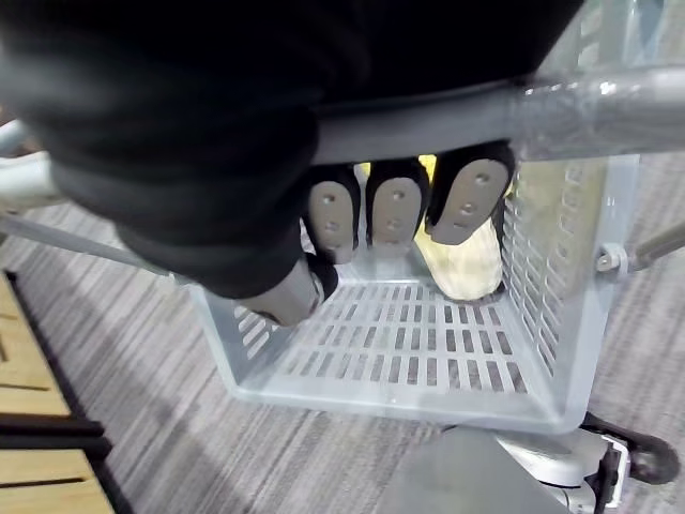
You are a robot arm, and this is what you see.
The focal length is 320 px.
Operator: For this image, determine the depth of the point at [338, 223]. Use mm.
Robot: The point at [338, 223] lies at roughly 93 mm from the camera.
Operator: i need the depth for the handle seen at [600, 108]
Use mm.
Robot: Along the camera's viewing axis, the handle seen at [600, 108] is 59 mm out.
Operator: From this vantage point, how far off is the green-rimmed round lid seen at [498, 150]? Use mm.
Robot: There isn't a green-rimmed round lid in this view.
